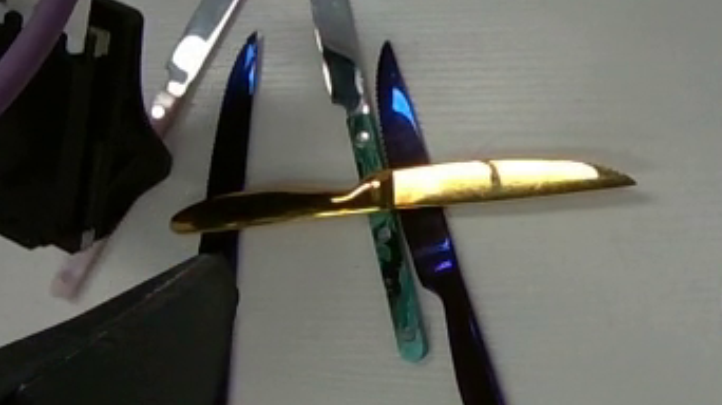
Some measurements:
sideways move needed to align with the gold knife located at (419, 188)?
left 2.6 cm
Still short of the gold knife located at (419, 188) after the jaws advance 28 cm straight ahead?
no
